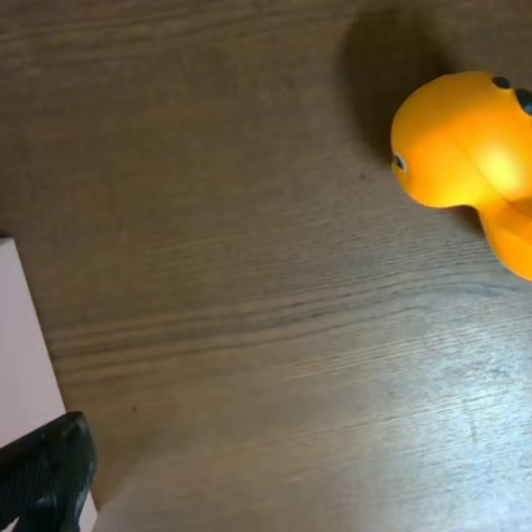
> Tell me the along-axis distance from the gripper's tips to the orange toy at pixel (475, 147).
[A] 9.1 cm [B] 14.0 cm [C] 21.8 cm [D] 5.8 cm
B
> Is the target, the orange toy at pixel (475, 147), left or right of where the fingers are?
[A] left [B] right
B
> Tell me whether the orange toy at pixel (475, 147) is above or below the gripper axis in the wrist view, and how far.
[A] up: 3.1 cm [B] down: 3.1 cm
A
